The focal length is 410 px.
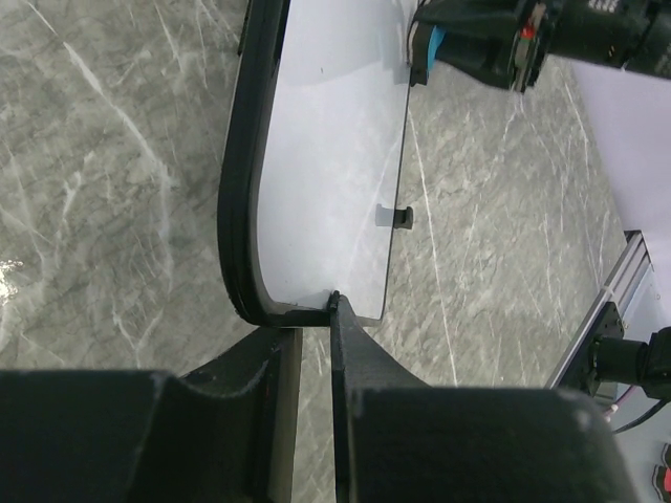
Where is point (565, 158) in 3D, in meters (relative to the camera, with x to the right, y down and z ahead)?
(0.342, -0.141, 0.600)

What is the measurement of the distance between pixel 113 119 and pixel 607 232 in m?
0.725

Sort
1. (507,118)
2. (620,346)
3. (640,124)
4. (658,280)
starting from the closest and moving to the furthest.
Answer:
(507,118) < (620,346) < (640,124) < (658,280)

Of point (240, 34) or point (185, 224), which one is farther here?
point (240, 34)

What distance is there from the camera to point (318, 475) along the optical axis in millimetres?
331

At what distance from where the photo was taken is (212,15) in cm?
29.8

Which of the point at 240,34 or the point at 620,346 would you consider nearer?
the point at 240,34

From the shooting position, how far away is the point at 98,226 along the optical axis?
0.250 metres

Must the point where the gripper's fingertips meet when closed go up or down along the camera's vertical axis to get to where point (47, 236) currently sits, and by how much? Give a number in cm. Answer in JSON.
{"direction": "up", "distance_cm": 2.8}

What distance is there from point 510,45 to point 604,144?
479 millimetres

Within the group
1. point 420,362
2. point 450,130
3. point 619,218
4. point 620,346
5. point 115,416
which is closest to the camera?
point 115,416

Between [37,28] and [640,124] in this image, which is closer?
[37,28]

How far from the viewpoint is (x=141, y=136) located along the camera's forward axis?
26.7cm

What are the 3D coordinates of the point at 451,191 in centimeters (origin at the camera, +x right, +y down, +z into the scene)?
(12.7, -6.8, 44.4)

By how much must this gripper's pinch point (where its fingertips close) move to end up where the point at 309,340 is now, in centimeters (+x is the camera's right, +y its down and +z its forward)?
(-1.4, 5.2, 18.4)

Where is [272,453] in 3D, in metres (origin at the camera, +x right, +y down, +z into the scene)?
(-0.011, 0.037, 0.075)

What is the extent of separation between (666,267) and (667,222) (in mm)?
100

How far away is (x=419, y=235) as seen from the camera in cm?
41.2

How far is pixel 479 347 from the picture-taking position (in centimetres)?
46.0

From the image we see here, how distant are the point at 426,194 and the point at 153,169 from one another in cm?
26.1

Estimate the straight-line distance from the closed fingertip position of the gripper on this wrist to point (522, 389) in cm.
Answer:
11.8

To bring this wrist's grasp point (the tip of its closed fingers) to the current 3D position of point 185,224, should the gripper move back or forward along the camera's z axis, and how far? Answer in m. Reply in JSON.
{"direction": "forward", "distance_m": 0.131}

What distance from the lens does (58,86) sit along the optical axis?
24.1 cm

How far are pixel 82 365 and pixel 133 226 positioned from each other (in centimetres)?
8.9

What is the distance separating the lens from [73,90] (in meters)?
0.246

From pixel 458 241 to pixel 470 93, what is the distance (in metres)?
0.175

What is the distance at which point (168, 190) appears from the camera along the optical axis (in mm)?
275
